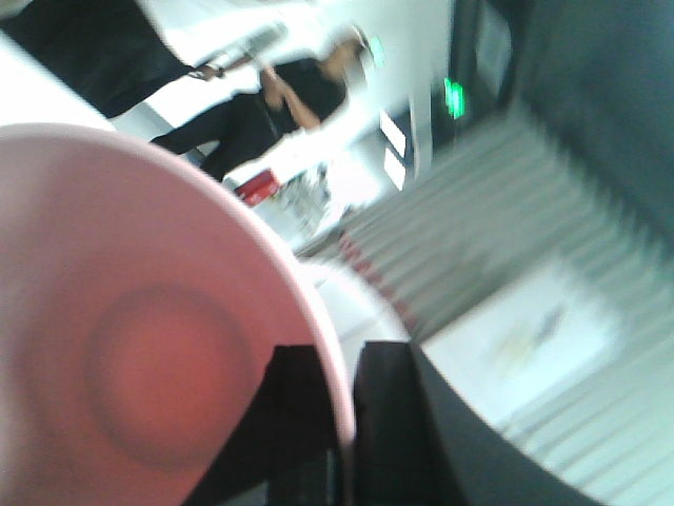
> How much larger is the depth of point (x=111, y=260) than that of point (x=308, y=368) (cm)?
4.0
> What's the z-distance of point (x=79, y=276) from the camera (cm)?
13.9
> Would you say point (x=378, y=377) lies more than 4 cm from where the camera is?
yes
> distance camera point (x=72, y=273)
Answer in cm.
13.9
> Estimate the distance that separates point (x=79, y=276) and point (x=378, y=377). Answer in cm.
8.9
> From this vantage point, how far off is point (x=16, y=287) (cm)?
13.4
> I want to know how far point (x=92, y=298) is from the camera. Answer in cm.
14.3
